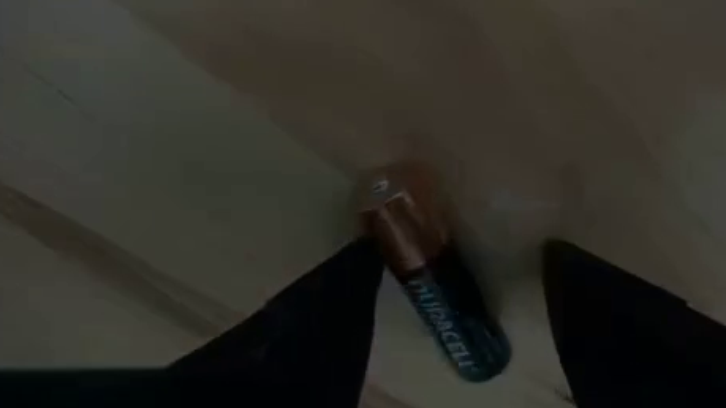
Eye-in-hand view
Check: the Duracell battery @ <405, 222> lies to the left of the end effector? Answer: yes
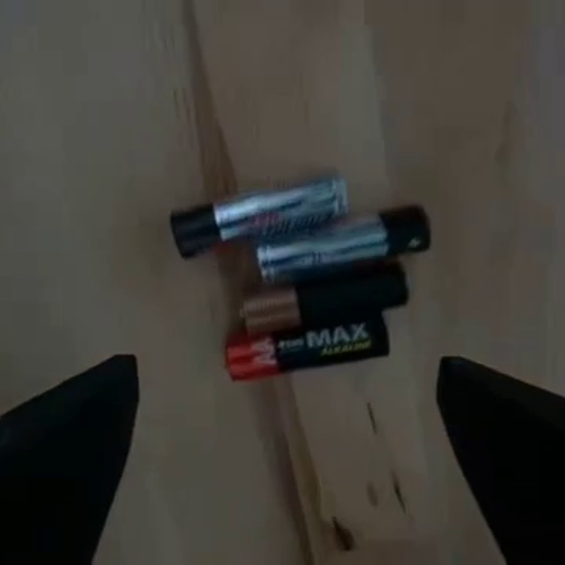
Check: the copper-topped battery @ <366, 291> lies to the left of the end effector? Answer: no
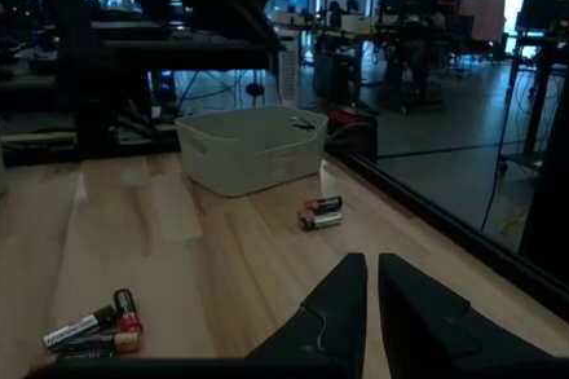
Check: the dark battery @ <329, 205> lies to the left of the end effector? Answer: yes
